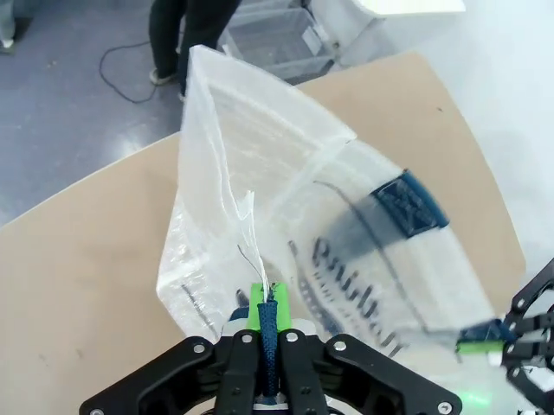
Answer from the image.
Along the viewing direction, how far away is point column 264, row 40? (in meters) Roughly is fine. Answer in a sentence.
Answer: In this image, the depth of point column 264, row 40 is roughly 1.46 m.
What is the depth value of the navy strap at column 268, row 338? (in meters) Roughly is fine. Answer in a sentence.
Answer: The camera is separated from the navy strap at column 268, row 338 by 0.11 m.
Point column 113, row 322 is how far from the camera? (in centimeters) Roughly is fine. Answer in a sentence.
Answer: The range from the camera to point column 113, row 322 is 32 cm.
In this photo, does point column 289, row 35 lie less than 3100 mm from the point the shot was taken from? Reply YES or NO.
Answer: YES
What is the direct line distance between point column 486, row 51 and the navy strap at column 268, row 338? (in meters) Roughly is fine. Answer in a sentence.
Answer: Measured point to point, point column 486, row 51 and the navy strap at column 268, row 338 are 1.31 m apart.
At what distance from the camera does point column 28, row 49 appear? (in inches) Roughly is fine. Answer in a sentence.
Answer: In camera coordinates, point column 28, row 49 has a depth of 44 in.
